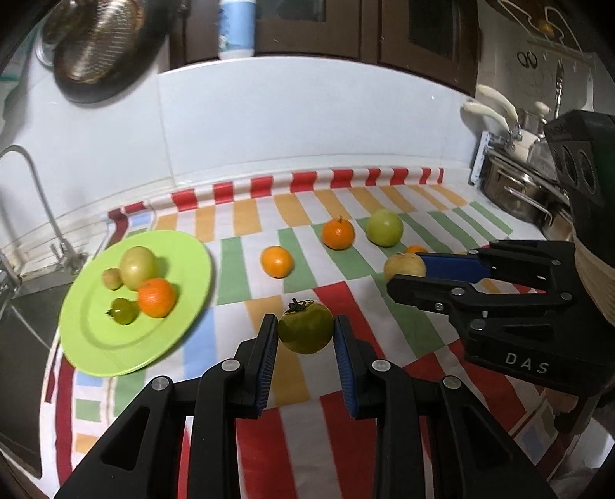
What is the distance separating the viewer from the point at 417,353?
0.18 meters

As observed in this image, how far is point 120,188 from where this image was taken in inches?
12.69

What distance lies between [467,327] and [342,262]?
20.0 centimetres

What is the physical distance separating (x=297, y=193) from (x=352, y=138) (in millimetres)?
150

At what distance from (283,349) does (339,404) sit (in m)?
0.07

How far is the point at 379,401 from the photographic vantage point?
0.213ft

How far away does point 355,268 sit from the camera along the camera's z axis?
270mm

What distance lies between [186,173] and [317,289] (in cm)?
30.2

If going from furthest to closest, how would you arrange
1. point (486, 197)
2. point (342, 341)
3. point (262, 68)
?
point (486, 197) → point (262, 68) → point (342, 341)

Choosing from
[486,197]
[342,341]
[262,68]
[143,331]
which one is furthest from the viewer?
[486,197]

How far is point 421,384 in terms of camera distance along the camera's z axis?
0.228 feet

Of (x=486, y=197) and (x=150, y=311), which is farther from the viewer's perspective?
(x=486, y=197)

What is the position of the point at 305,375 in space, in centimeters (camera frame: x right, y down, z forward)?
(-0.1, 10.0, 17.0)

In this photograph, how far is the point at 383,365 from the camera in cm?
7.7

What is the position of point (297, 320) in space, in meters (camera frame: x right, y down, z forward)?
(-0.005, 0.035, 0.114)

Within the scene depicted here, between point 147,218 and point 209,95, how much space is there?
0.23m

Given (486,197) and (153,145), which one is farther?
(486,197)

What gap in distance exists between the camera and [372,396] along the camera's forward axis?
0.07 m

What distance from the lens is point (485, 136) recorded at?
0.43m

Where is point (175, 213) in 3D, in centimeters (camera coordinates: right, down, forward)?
(-23.1, -6.5, 36.9)

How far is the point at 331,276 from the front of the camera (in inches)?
10.21

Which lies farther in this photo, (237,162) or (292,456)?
(237,162)

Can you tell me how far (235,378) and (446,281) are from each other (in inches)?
4.43
